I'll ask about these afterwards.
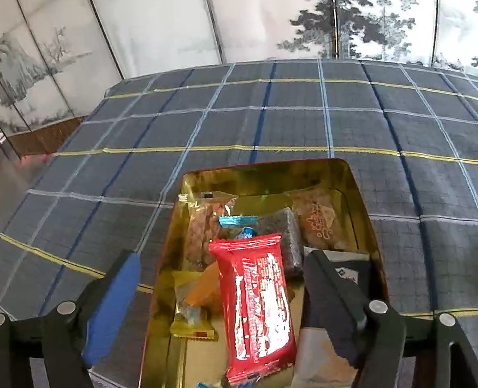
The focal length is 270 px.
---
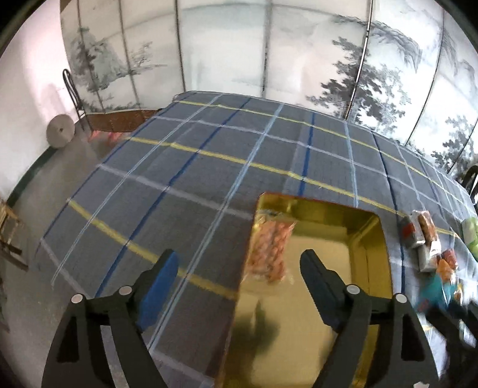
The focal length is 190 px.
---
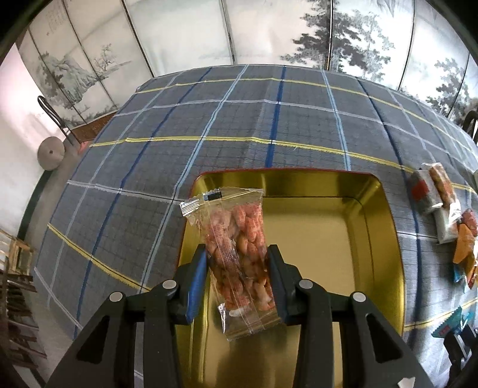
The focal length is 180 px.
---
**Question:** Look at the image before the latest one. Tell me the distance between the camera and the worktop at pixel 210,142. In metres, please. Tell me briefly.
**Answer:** Around 0.387 m.

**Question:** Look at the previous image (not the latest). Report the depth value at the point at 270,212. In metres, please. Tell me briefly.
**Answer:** It's about 0.247 m away.

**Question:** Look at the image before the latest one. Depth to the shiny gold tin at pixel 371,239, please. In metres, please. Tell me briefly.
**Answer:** That's 0.214 m.

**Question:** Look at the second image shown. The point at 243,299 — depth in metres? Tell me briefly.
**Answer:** About 0.190 m from the camera.

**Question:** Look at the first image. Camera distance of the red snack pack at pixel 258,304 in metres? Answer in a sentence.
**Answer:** The red snack pack at pixel 258,304 sits about 0.178 m away.

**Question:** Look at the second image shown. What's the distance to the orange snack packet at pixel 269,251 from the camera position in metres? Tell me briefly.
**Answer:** Looks like 0.209 m.

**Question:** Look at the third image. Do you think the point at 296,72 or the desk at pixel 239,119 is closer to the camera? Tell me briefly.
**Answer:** Looks like the desk at pixel 239,119.

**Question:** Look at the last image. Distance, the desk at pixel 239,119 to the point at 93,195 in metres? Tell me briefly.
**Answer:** Approximately 0.281 m.

